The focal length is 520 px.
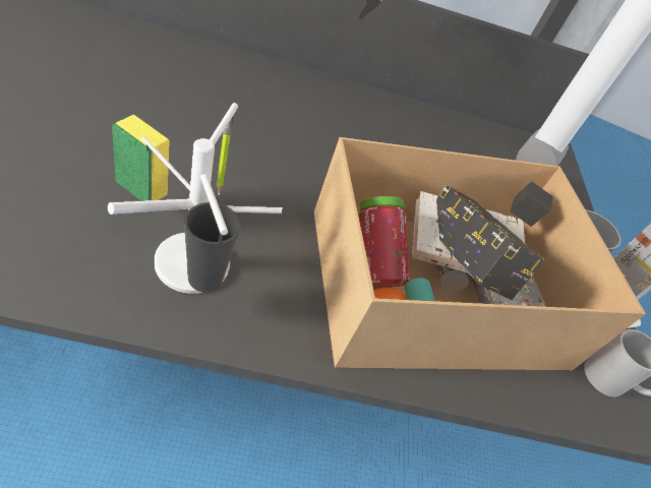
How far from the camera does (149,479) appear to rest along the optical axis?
1.422 metres

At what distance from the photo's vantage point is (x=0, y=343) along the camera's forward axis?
1.556m

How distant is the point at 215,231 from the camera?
66.8 cm

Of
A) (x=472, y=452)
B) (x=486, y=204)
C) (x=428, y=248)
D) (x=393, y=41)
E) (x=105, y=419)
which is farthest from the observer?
(x=472, y=452)

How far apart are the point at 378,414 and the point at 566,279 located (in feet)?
3.315

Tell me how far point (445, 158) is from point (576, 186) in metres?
0.504

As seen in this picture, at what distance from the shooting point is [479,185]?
2.999 feet

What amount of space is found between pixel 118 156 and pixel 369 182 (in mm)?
394

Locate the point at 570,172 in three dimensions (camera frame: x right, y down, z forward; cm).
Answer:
(57.3, -16.8, 122.1)

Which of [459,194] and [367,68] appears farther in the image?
[367,68]

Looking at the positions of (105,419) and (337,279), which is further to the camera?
(105,419)

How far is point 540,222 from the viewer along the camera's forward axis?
93.7 centimetres

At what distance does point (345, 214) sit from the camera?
0.742 m

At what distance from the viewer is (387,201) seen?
0.763 meters

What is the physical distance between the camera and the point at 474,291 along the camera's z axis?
0.895 meters

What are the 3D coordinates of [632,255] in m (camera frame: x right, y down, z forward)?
(0.516, 0.020, 0.878)

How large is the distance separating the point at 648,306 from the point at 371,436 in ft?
5.091
